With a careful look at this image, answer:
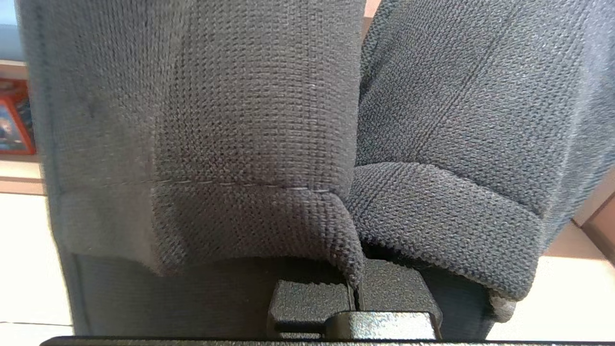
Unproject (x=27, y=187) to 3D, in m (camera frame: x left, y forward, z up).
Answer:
(0.865, 0.942, -0.044)

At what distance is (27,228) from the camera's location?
871 mm

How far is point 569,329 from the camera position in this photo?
2.553 feet

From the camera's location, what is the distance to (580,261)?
949 mm

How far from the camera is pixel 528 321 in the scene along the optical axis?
786 mm

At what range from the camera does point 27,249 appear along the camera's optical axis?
0.821 metres

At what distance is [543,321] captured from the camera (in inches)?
31.05

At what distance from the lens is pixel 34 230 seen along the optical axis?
2.845ft

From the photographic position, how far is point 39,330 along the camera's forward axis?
672mm

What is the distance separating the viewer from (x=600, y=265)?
3.081 ft
